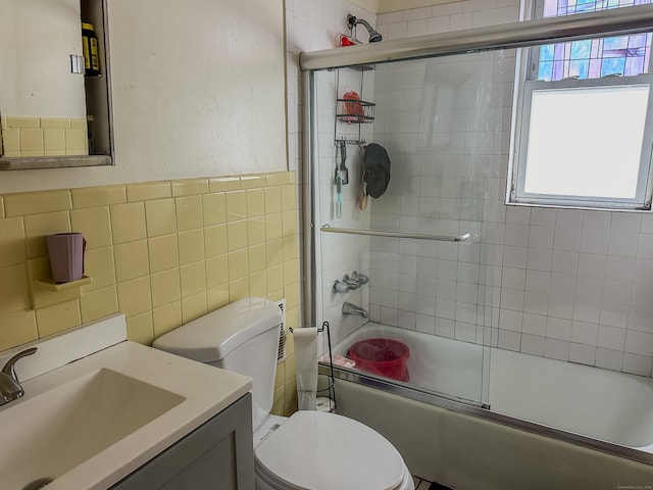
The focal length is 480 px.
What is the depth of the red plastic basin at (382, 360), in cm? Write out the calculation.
Endpoints: (346, 352), (408, 369)
True size ≈ 33.6 cm
Apparent size = √((408 − 346)² + (369 − 352)²) = 64 px
Distance = focal length × true size / apparent size = 480 × 33.6 / 64 = 252.0 cm
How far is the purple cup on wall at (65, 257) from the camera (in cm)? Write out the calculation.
Endpoints: (65, 232), (65, 283)
True size ≈ 12.1 cm
Apparent size = 283 − 232 = 51 px
Distance = focal length × true size / apparent size = 480 × 12.1 / 51 = 113.9 cm
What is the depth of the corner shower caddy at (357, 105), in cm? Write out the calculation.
Endpoints: (354, 65), (354, 144)
True size ≈ 39.2 cm
Apparent size = 144 − 65 = 79 px
Distance = focal length × true size / apparent size = 480 × 39.2 / 79 = 238.2 cm
